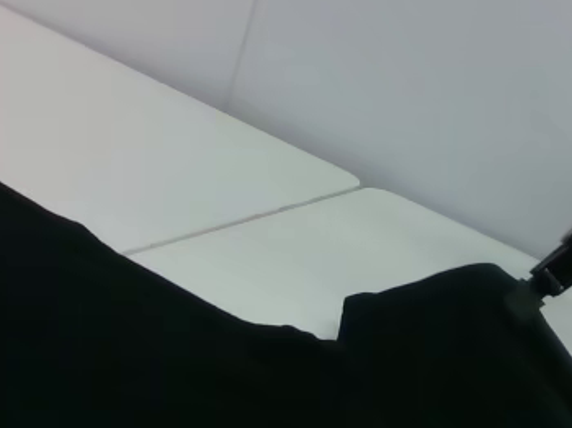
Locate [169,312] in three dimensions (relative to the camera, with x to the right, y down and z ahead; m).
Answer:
(-0.064, 0.054, 0.544)

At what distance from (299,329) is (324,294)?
0.063m

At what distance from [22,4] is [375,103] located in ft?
1.314

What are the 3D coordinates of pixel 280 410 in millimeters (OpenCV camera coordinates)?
(-3, 96, 478)

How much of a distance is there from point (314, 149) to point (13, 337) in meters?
0.518

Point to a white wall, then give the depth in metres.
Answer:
[453,33], 0.874 metres

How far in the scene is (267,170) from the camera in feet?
2.806

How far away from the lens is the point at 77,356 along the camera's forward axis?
1.561 feet

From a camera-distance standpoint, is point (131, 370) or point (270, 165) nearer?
point (131, 370)

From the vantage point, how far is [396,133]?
914mm

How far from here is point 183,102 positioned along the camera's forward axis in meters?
0.974

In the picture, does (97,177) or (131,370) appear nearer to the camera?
(131,370)

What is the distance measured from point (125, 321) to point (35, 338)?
5.6 centimetres

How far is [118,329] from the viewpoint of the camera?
1.682 feet

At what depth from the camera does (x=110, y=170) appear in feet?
2.411

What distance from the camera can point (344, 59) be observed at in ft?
3.033

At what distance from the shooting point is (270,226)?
73.3 cm

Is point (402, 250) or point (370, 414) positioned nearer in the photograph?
point (370, 414)
